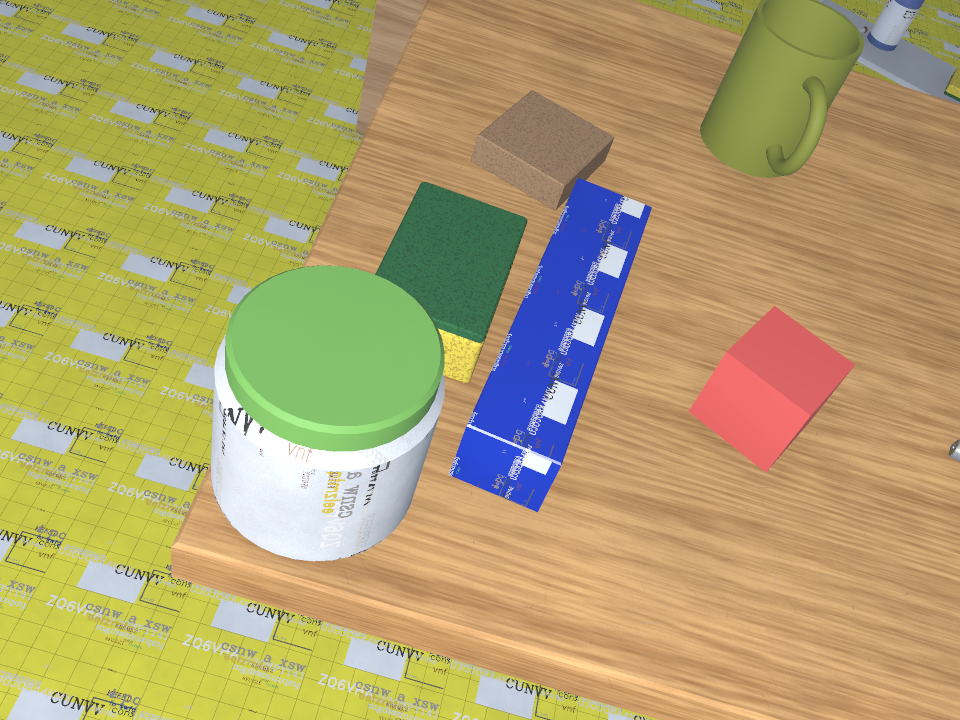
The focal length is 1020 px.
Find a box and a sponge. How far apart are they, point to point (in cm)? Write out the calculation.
Box: pixel (552, 349), depth: about 47.6 cm
Sponge: pixel (454, 267), depth: about 50.0 cm
Difference in the image plane: about 6.1 cm
Depth difference = 50.0 - 47.6 = 2.4 cm
Straight-line distance = sqrt(difference in the image plane^2 + depth difference^2) = sqrt(6.1^2 + 2.4^2) = 6.6 cm
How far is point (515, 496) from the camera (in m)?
0.462
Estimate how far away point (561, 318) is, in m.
0.490
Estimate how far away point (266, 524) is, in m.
0.403
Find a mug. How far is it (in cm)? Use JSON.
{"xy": [780, 87], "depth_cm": 61.9}
